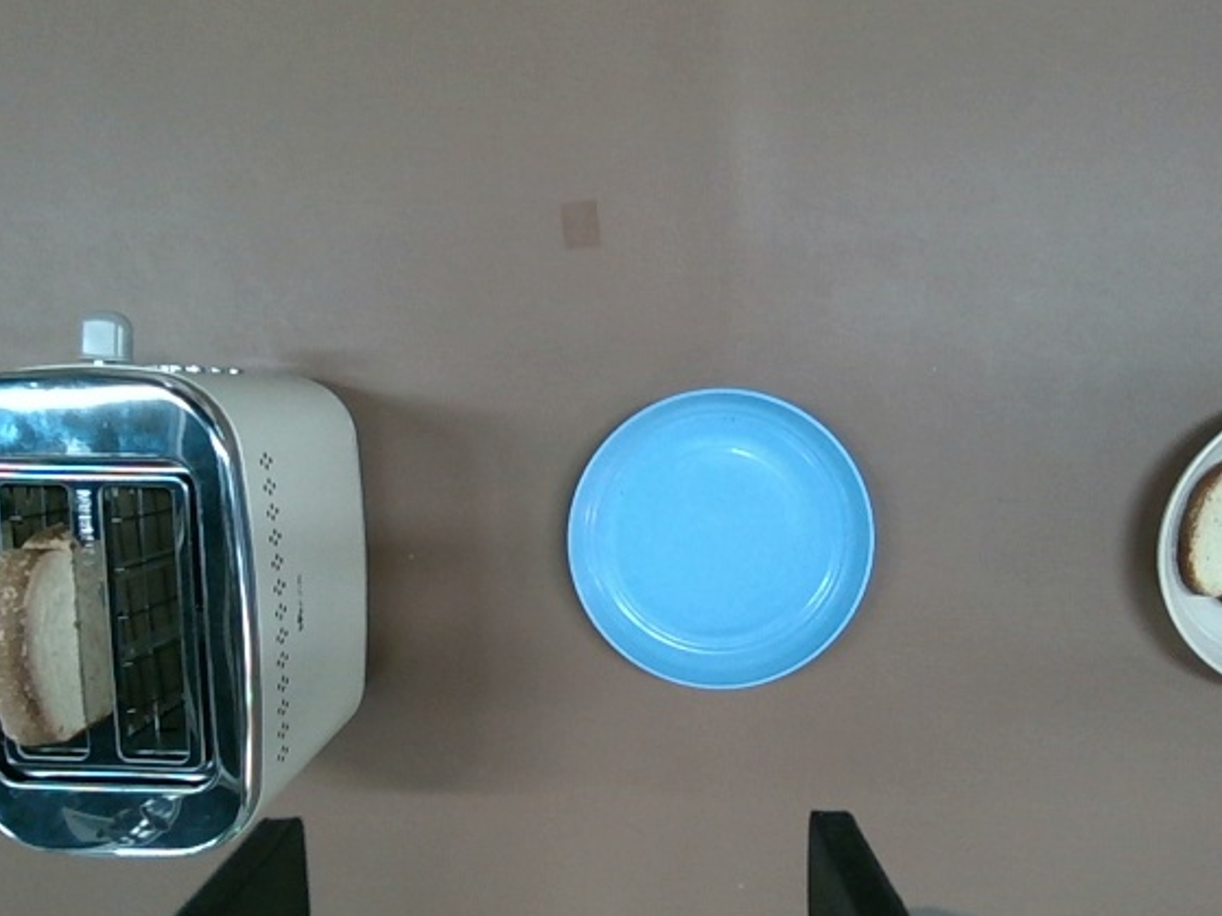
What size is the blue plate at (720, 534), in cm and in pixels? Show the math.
Physical span ≈ 19.8 cm
Opposite edges: (569, 538), (873, 538)
Span in pixels = 873 - 569 = 304 px
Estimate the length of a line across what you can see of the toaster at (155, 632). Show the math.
Physical span ≈ 24.7 cm
Opposite edges: (146, 366), (164, 853)
Span in pixels = sqrt((164 - 146)^2 + (853 - 366)^2) = 487 px
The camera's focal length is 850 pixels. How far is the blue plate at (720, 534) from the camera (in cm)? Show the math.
Distance = focal length * physical span / span in pixels = 850 * 19.8 / 304 = 55.4 cm
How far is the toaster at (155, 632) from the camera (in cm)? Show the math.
Distance = focal length * physical span / span in pixels = 850 * 24.7 / 487 = 43.1 cm
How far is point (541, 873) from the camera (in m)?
0.616
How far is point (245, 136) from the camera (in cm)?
55.5
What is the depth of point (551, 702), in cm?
59.8
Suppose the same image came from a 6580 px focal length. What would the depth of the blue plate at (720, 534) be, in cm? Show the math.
Distance = focal length * physical span / span in pixels = 6580 * 19.8 / 304 = 428.6 cm
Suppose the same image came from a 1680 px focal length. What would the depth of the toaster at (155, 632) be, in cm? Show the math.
Distance = focal length * physical span / span in pixels = 1680 * 24.7 / 487 = 85.2 cm
